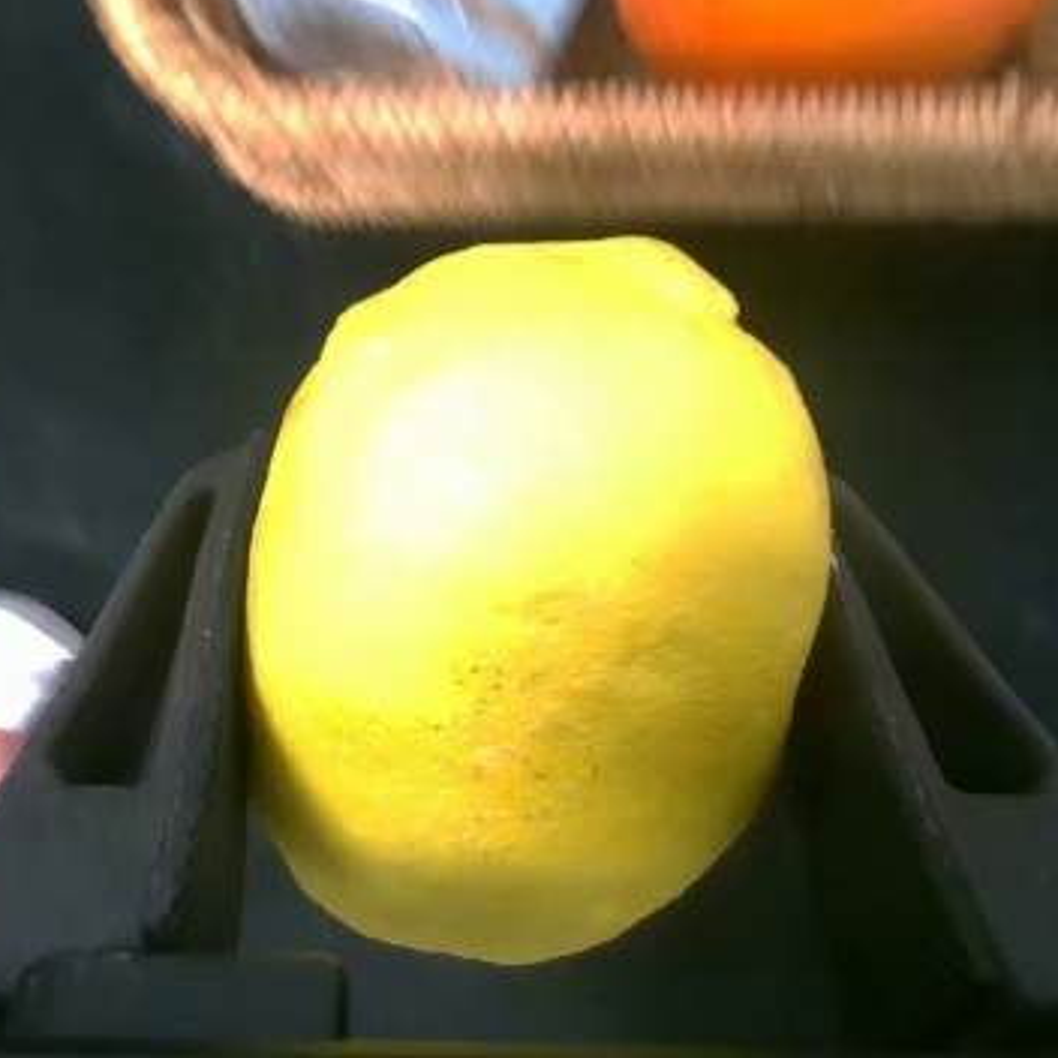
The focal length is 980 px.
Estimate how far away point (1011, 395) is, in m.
0.208
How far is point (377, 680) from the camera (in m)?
0.089
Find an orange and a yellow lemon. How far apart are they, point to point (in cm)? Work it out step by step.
Orange: at (716, 25), depth ≈ 14.7 cm
Yellow lemon: at (542, 530), depth ≈ 8.5 cm
Offset in the image plane ≈ 8.3 cm
Depth offset = 14.7 - 8.5 = 6.2 cm
Total distance = √(offset in the image plane² + depth offset²) = √(8.3² + 6.2²) = 10.4 cm
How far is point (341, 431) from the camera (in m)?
0.095
